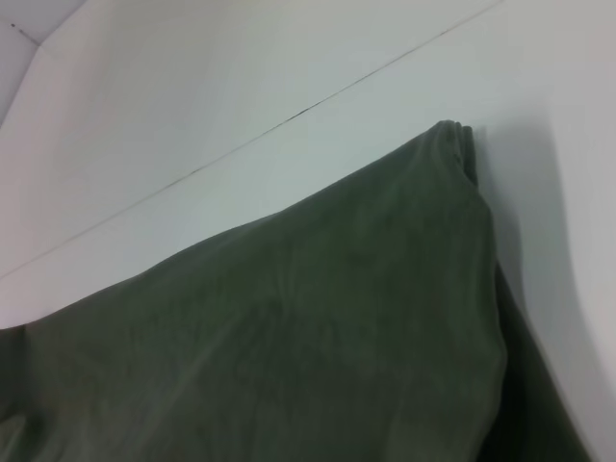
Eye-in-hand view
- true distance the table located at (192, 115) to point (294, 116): 15 cm.
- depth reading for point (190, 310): 39 cm.
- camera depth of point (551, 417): 21 cm.
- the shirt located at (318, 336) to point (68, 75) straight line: 77 cm.
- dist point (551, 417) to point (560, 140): 12 cm.
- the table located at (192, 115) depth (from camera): 54 cm.
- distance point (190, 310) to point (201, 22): 38 cm.
